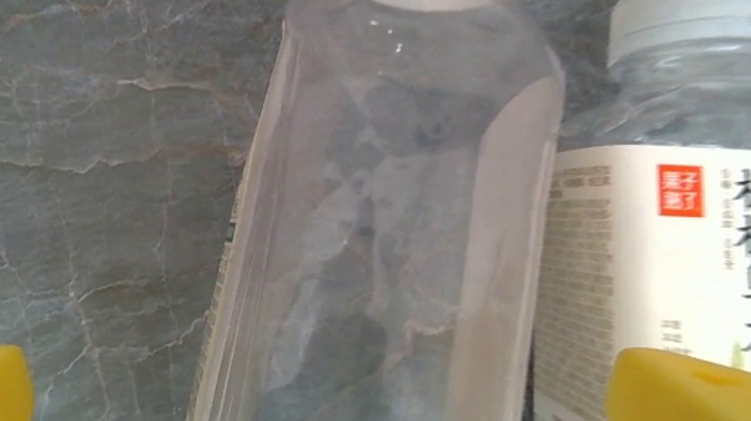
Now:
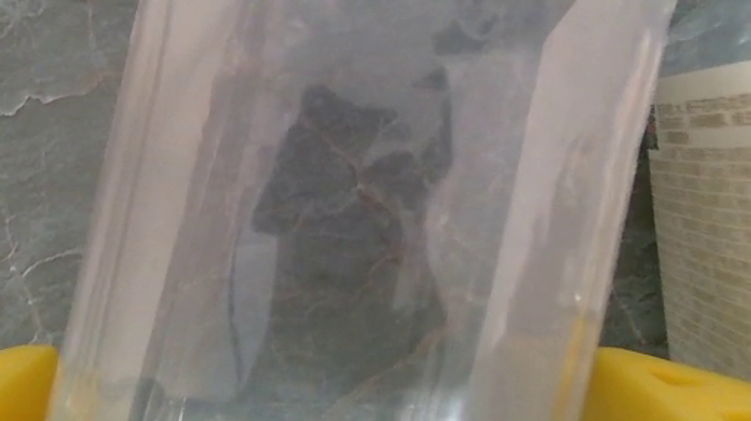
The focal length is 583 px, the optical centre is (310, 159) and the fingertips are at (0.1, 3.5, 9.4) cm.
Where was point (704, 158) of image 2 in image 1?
[570, 207]
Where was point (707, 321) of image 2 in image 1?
[561, 319]
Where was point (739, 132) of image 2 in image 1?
[591, 189]
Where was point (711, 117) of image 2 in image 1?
[577, 180]
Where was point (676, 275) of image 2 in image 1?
[545, 291]
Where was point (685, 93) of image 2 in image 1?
[562, 165]
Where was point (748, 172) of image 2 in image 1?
[594, 215]
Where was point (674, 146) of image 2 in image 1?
[553, 200]
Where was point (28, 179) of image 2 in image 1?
[92, 223]
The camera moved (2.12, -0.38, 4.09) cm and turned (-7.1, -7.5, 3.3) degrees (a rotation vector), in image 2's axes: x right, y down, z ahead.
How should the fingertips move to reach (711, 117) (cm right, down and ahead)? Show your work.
In image 1: (577, 180)
Lens distortion: too large to triangulate
Estimated depth ≈ 8.5 cm
Right of the camera = (x - centre x) * depth / focal length = (711 - 310) * 8.5 / 583 = 5.8 cm
Down from the camera = (y - centre y) * depth / focal length = (117 - 159) * 8.5 / 583 = -0.6 cm
From the fingertips = (right, down, depth) - fingertips = (5.8, -0.6, 8.5) - (0.1, 3.5, 9.4) = (5.7, -4.1, -0.9) cm
Between the fingers? no
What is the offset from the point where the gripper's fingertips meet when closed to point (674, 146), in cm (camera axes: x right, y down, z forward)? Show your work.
In image 1: (553, 200)
Lens distortion: too large to triangulate
Estimated depth ≈ 9.6 cm
Right of the camera = (x - centre x) * depth / focal length = (674 - 310) * 9.6 / 583 = 6.0 cm
Down from the camera = (y - centre y) * depth / focal length = (146 - 159) * 9.6 / 583 = -0.2 cm
From the fingertips = (right, down, depth) - fingertips = (6.0, -0.2, 9.6) - (0.1, 3.5, 9.4) = (5.9, -3.7, 0.2) cm
Between the fingers? no
